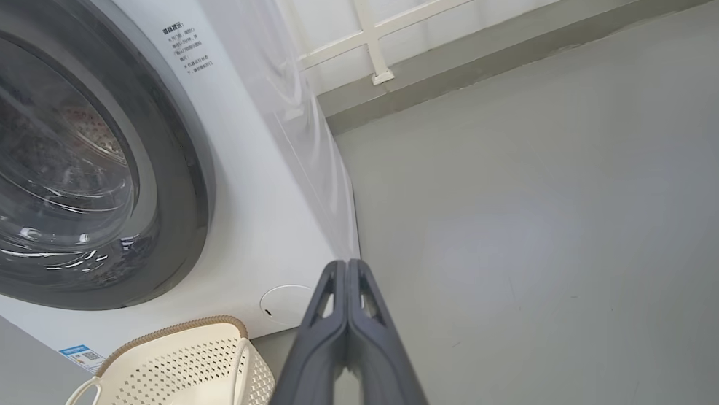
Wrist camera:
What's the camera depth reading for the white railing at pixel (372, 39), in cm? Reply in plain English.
The depth is 104.7 centimetres.
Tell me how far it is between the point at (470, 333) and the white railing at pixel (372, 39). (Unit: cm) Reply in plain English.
It's about 85.4 centimetres.
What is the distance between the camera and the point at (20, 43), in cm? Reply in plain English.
Around 30.3 centimetres.
